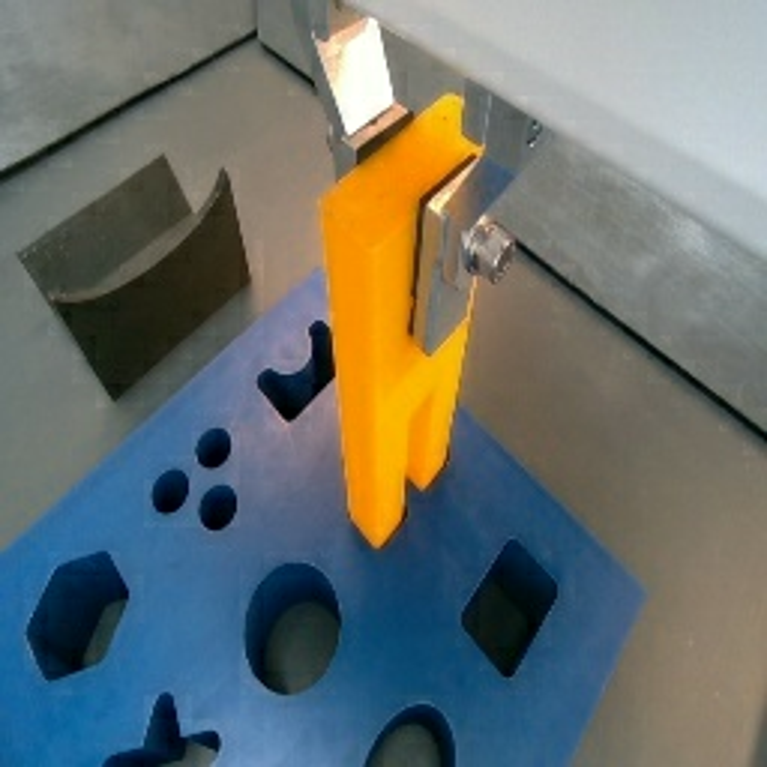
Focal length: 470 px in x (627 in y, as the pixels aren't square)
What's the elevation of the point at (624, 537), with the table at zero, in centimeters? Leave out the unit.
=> 0.0
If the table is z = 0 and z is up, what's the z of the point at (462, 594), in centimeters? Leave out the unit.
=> 4.9
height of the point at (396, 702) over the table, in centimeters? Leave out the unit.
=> 5.0
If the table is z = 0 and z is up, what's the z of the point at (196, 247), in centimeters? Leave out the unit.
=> 4.7
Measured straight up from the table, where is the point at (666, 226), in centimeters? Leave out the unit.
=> 4.5
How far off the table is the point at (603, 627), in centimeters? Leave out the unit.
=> 4.9
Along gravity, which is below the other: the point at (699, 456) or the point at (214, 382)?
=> point at (699, 456)
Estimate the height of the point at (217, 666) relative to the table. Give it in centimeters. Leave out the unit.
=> 5.0
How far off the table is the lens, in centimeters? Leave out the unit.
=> 26.5
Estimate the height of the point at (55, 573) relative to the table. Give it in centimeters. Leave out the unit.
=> 4.9
